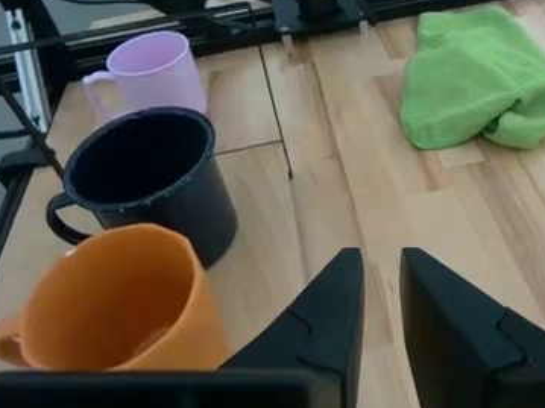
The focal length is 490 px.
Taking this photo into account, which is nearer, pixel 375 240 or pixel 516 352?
pixel 516 352

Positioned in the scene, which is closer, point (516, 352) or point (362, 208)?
point (516, 352)

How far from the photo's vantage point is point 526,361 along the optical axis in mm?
56

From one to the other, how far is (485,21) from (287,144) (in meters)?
0.315

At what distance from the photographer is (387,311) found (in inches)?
14.69

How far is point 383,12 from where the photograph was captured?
670 millimetres

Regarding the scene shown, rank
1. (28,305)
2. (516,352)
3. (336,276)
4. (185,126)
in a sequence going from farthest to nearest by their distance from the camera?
(185,126), (28,305), (336,276), (516,352)

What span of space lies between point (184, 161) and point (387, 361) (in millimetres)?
211

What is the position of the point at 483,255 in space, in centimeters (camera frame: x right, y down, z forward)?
(17.3, 4.3, 38.6)

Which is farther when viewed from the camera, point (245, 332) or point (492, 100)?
point (492, 100)

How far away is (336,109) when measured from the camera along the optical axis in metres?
0.557

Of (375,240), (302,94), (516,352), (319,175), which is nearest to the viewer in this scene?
(516,352)

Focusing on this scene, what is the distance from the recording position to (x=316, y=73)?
0.613 m

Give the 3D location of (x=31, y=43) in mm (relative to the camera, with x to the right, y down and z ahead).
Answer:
(-282, -192, 617)

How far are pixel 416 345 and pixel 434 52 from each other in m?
0.501

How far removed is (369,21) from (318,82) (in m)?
0.144

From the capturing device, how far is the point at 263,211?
1.348ft

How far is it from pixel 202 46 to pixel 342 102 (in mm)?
239

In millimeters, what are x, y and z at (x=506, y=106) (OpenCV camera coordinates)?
(224, -93, 442)

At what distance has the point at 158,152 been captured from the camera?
393 mm

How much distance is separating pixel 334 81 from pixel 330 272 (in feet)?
1.751

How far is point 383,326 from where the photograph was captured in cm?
36.5

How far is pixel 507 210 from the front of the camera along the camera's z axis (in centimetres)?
41.1
